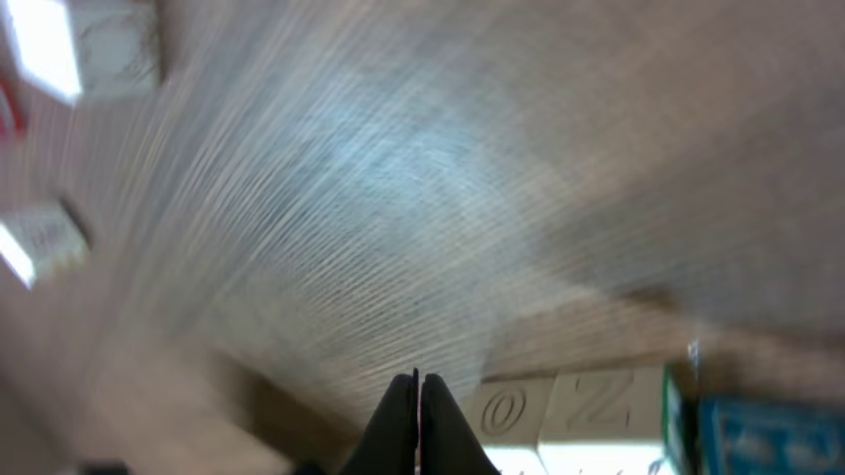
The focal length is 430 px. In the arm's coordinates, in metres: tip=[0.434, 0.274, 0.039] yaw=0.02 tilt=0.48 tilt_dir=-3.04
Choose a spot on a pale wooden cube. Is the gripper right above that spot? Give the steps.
Pale wooden cube: at (42, 242)
Where the gripper would land: (488, 289)
Error right in the picture ≈ -0.251 m
Error up in the picture ≈ -0.036 m (measured in the arm's xy plane; from this camera angle, the point appears above the landing spot)
Picture right, in the arm's axes = (cos(yaw), sin(yaw)) = (cos(0.02), sin(0.02)) = (1.000, 0.020)
Picture up, in the arm's axes = (-sin(yaw), cos(yaw)) = (-0.020, 1.000)
Move = error right × picture right + error up × picture up = -0.251 × (1.000, 0.020) + (-0.036) × (-0.020, 1.000) = (-0.250, -0.041) m
Goal = tip + move = (0.434, 0.274) + (-0.250, -0.041) = (0.184, 0.233) m
Length of the move = √((-0.250)² + (-0.041)²) = 0.253 m
Lined up (within 0.02 m)? 0.253 ≥ 0.02, so no
